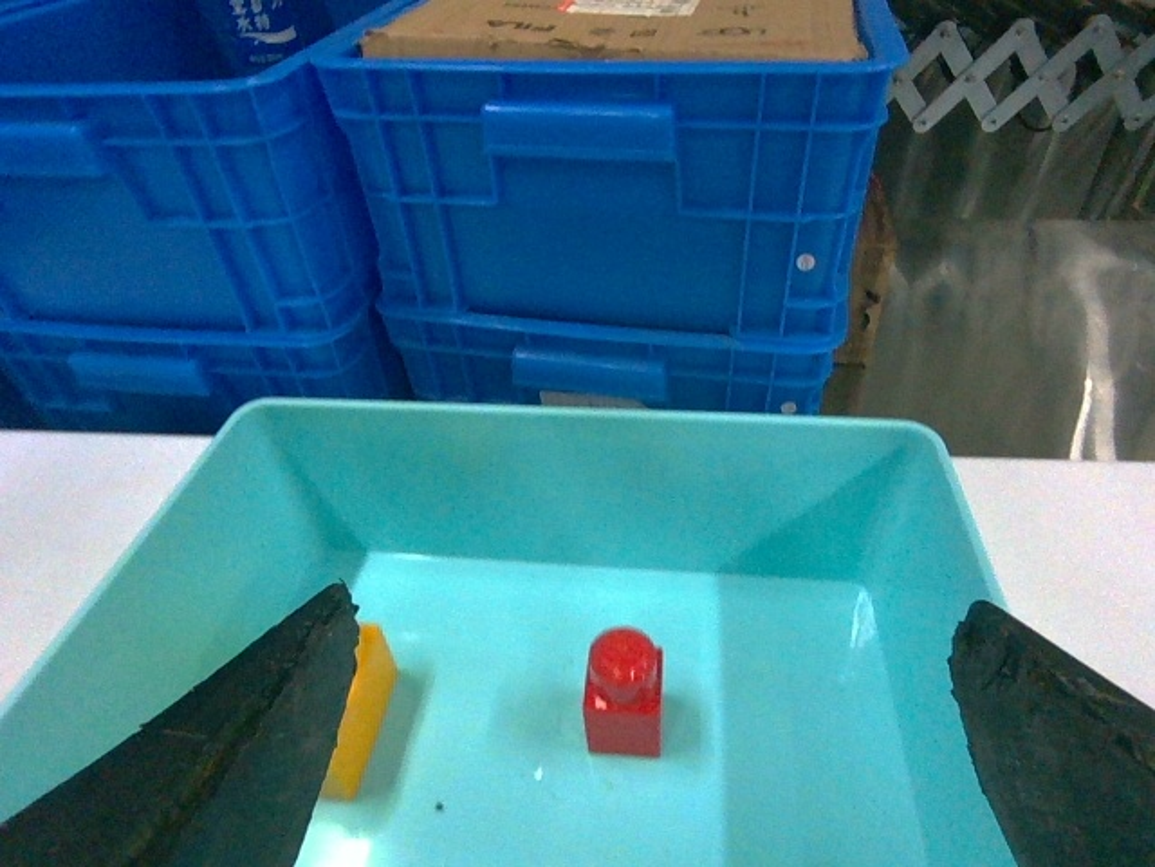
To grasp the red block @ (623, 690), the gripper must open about 1.2 in.
